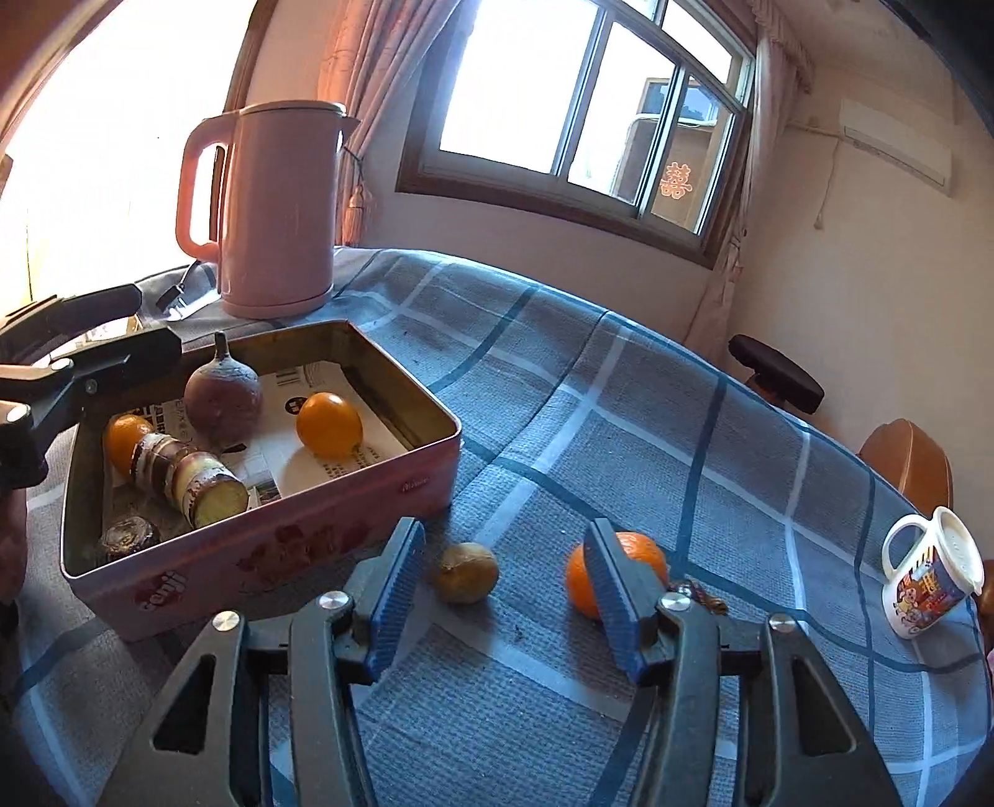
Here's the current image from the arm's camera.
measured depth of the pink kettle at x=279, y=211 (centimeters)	28.1
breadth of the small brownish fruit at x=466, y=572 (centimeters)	2.9
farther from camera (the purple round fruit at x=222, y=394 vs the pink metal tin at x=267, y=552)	purple round fruit
